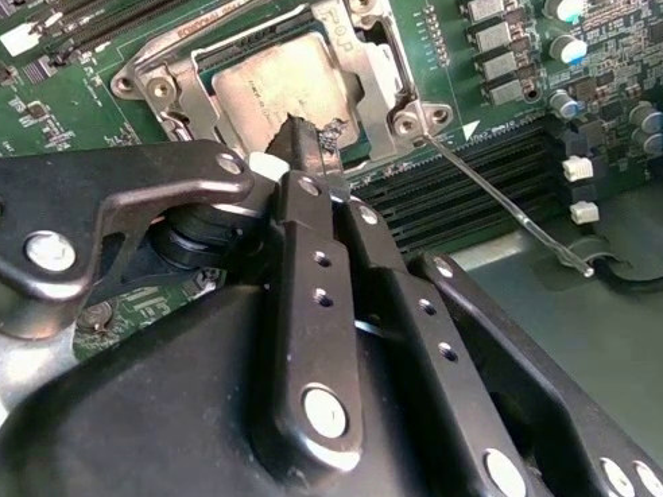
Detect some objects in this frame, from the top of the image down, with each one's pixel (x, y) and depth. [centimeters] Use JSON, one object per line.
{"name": "silver capacitor", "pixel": [565, 49], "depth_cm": 16.8}
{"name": "silver capacitor", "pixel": [563, 107], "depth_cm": 17.9}

